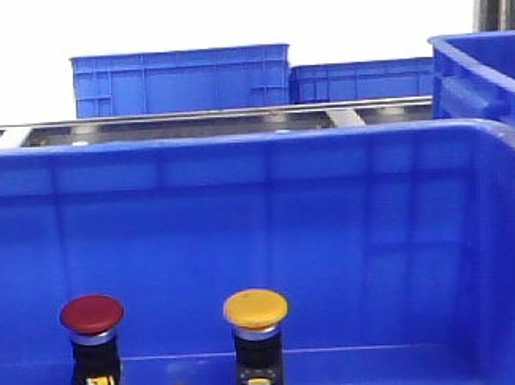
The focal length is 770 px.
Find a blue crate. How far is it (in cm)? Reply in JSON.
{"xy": [224, 78], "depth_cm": 145.4}
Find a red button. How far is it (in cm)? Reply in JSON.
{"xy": [87, 316], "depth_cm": 46.1}
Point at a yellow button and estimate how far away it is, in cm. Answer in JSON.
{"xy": [255, 308], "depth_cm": 45.3}
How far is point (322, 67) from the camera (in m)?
1.696
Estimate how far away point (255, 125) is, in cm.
112.1
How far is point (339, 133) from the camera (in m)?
0.485
